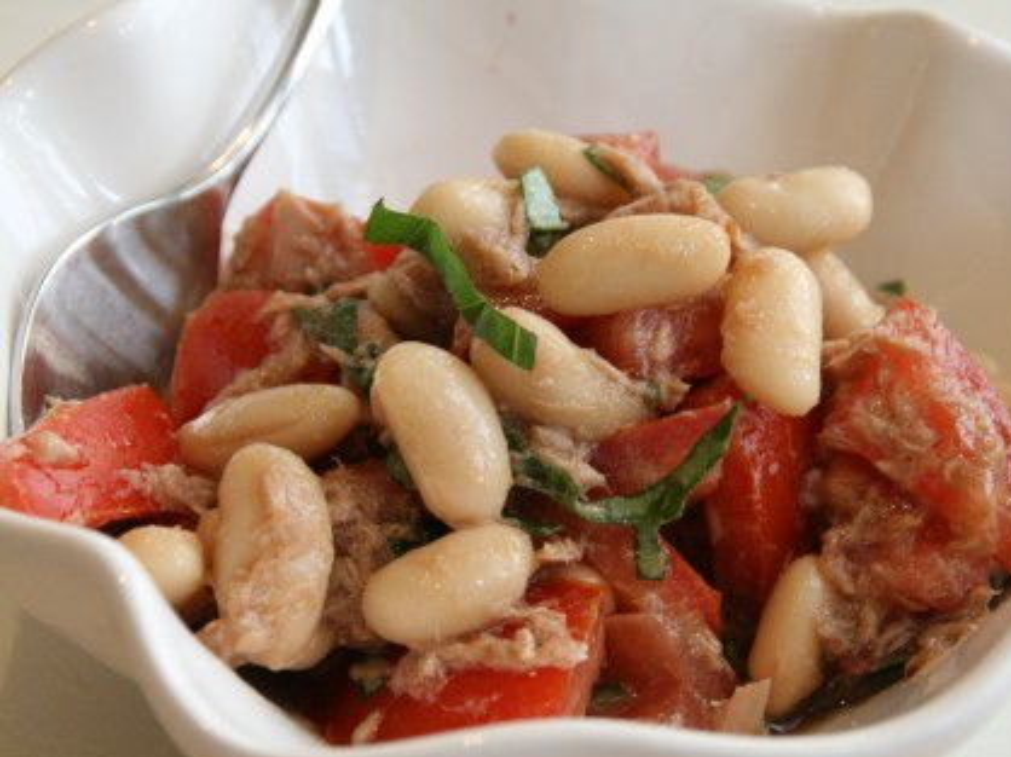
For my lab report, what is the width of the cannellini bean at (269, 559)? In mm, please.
10 mm

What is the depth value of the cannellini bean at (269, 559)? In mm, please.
158 mm

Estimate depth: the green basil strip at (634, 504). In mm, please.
169 mm

